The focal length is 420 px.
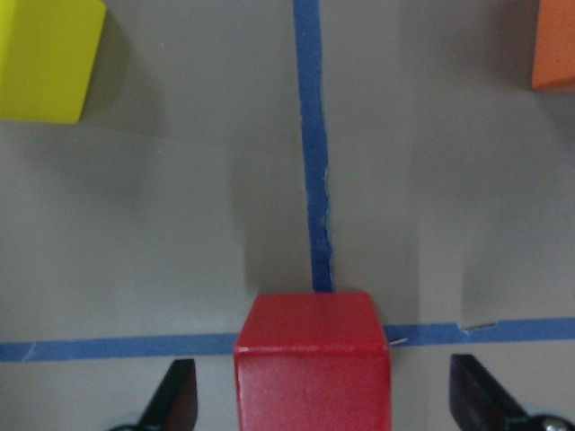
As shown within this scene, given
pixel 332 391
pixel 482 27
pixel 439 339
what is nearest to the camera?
pixel 332 391

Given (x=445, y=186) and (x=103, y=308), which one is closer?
(x=445, y=186)

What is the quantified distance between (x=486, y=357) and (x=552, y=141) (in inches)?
3.61

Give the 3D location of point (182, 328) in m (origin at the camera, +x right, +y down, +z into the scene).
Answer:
(-0.047, 0.050, 0.186)

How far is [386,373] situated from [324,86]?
0.350ft

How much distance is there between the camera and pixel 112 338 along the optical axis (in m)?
0.190

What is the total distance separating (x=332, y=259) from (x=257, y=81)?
0.257ft

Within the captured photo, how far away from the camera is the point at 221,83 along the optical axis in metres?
0.167

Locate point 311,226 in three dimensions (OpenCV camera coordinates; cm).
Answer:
(0.9, 0.5, 17.3)

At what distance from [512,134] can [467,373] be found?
0.299 feet

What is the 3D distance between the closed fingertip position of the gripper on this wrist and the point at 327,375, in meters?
0.032

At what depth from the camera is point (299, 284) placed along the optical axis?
17.8 centimetres

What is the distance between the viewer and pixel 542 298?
6.68 inches

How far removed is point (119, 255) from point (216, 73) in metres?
0.088

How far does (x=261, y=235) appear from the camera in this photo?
17.6 cm

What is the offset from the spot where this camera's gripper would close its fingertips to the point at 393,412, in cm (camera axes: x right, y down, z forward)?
(3.4, 2.9, 2.3)

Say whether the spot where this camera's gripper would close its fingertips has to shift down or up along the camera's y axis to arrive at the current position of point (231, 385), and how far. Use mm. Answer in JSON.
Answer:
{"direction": "down", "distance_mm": 19}

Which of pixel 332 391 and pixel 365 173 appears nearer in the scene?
pixel 332 391

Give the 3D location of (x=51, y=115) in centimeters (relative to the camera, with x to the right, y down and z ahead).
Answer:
(-8.7, -3.7, 15.2)

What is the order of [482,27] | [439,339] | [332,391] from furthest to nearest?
1. [439,339]
2. [482,27]
3. [332,391]

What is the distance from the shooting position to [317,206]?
0.563 ft

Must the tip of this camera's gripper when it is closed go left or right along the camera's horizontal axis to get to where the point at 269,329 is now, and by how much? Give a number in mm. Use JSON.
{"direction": "left", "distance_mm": 19}

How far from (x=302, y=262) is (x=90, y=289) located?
96mm

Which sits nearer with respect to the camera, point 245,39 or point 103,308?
point 245,39

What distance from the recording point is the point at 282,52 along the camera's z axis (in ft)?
0.535

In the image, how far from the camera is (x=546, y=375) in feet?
0.574

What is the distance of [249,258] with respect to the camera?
0.583 feet
